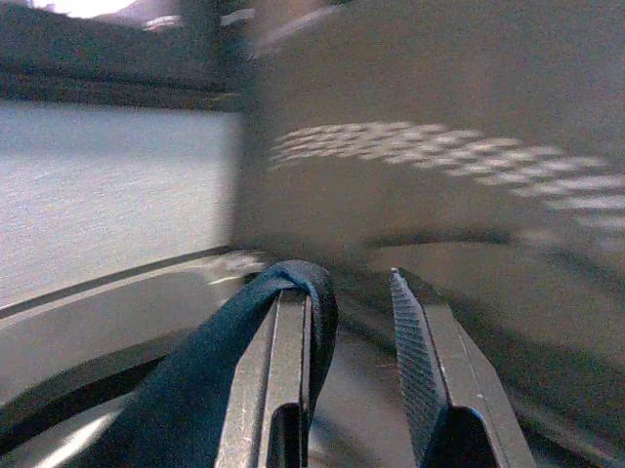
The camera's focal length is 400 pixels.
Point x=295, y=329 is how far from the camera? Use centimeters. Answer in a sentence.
From the viewpoint of this photo, point x=295, y=329 is 8.0 centimeters away.
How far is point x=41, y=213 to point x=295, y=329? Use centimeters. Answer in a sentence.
The segment joining point x=41, y=213 and point x=295, y=329 has a length of 51.3 centimeters.
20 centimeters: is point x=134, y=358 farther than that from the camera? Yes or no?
yes
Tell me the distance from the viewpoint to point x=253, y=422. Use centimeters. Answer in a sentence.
The distance from the camera to point x=253, y=422 is 6.4 centimeters.
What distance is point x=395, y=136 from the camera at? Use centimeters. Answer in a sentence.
From the lens, point x=395, y=136 is about 24.9 centimeters away.
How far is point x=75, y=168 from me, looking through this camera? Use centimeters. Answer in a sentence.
The estimated depth of point x=75, y=168 from the camera is 48.7 centimeters.
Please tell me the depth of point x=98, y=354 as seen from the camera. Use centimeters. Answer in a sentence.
The camera sees point x=98, y=354 at a depth of 34.1 centimeters.
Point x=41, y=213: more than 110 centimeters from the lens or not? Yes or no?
no
